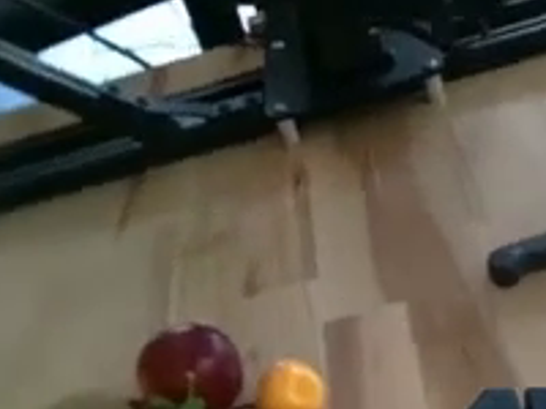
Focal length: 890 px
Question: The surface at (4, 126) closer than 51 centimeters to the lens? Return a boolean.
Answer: False

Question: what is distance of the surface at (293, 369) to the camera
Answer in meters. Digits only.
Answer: 0.402

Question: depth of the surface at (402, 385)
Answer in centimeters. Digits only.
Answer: 40.3

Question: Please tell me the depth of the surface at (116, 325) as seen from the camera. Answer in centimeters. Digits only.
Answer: 52.1

